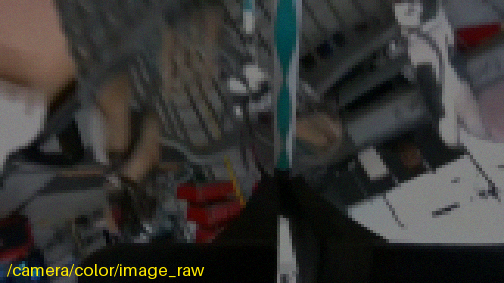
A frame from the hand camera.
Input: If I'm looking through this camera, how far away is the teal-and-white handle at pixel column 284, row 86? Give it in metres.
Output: 0.09 meters
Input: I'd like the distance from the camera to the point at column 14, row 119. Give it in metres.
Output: 0.23 meters
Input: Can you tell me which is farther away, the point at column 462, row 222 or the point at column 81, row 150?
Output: the point at column 462, row 222
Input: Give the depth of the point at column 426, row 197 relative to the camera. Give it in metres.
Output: 2.50 meters
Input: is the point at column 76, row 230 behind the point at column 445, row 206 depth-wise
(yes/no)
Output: yes
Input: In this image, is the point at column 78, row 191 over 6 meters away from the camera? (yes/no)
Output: no
